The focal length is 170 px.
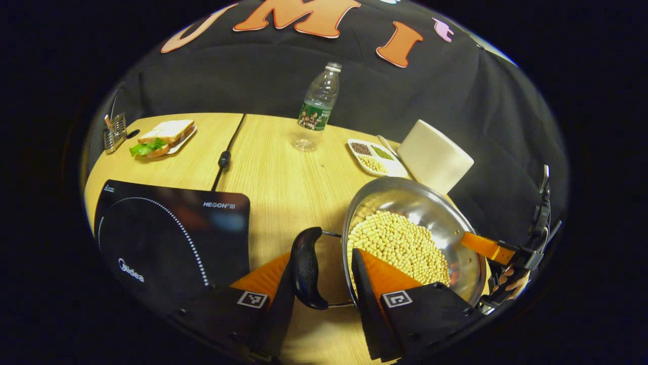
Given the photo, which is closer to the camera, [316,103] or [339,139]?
[316,103]

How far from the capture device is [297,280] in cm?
8.6

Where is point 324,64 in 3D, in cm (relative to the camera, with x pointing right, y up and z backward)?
(0.1, 43.1, -37.5)

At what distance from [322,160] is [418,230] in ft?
0.737

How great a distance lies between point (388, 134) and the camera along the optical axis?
25.20 inches

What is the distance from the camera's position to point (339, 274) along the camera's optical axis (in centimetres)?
15.5

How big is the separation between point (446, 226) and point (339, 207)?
0.183m

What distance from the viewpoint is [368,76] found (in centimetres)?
42.6

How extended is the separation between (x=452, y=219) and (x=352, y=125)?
51.8cm

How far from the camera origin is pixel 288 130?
0.357m

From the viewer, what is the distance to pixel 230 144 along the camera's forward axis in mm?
244

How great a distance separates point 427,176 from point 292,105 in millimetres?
477

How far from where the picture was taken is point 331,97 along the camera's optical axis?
0.842 ft

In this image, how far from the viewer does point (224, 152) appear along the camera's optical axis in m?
0.214

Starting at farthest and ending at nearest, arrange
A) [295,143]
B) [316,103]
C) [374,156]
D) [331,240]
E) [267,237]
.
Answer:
[374,156]
[295,143]
[316,103]
[331,240]
[267,237]

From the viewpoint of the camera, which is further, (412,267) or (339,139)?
(339,139)

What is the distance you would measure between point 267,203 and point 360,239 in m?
0.125

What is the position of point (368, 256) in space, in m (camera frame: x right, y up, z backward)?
(0.037, -0.066, -0.117)

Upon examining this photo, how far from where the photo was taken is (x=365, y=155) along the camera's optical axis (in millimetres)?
350

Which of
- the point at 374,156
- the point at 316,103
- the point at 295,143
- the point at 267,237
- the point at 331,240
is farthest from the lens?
the point at 374,156

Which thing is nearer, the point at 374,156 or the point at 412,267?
the point at 412,267

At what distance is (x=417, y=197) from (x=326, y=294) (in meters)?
0.195

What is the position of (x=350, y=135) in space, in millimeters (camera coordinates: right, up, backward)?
(78, 164, -448)
